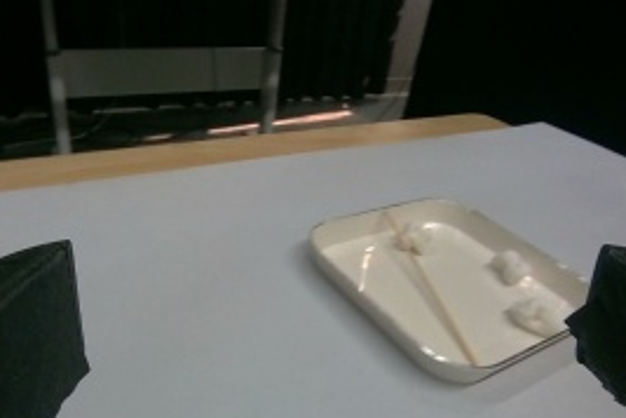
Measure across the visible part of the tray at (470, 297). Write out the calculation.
True size ≈ 15.2 cm
Edge pixels: (335, 218), (540, 346)
Size in pixels = √((540 - 335)² + (346 - 218)²) = 242 px
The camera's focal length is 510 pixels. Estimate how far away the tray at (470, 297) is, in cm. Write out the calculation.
Depth = focal length · true size / size in pixels = 510 · 15.2 / 242 = 32.0 cm
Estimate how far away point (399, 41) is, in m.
2.636
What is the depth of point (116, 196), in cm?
39.2
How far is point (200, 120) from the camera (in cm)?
220.2
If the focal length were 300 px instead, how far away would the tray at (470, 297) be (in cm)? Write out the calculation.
Depth = focal length · true size / size in pixels = 300 · 15.2 / 242 = 18.8 cm
